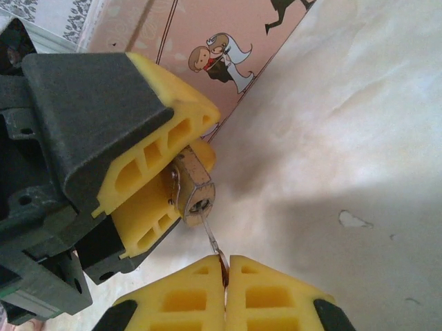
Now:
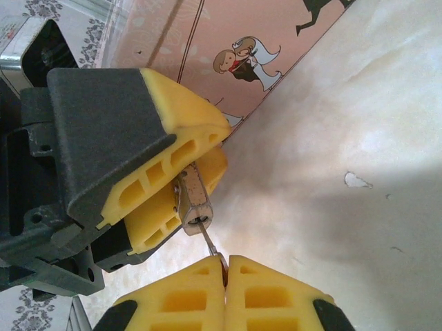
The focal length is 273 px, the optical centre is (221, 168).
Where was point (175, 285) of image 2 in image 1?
on the gripper
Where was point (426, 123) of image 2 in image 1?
[423, 156]
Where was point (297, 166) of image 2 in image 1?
[283, 205]
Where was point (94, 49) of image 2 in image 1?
hidden
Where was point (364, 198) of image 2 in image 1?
[365, 240]
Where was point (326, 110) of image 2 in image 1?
[310, 144]
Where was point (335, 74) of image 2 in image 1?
[316, 106]
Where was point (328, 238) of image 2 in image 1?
[327, 288]
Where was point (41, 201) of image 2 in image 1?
moved
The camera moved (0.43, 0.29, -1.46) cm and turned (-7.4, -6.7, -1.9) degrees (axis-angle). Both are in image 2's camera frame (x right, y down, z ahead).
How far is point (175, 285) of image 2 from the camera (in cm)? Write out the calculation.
Same point in image 1: it moves with the camera, so can't triangulate
Estimated depth ~ 7.1 cm
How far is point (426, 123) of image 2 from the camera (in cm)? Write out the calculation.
Same point in image 1: (423, 156)
Lens distortion: small
Corrected for the turn = (423, 156) rotated by (7.4, 6.7, 1.9) degrees = (482, 125)
Parallax in x = 482 - 426 = 56 px
Pixels from centre = 482 - 221 = 261 px
Depth = (focal length * move right - pixels from centre * move ahead) / parallax = (273 * 0.43 - 261 * (-1.46)) / 56 = (117.39 - (-381.06)) / 56 = 498.45 / 56 = 8.9 cm
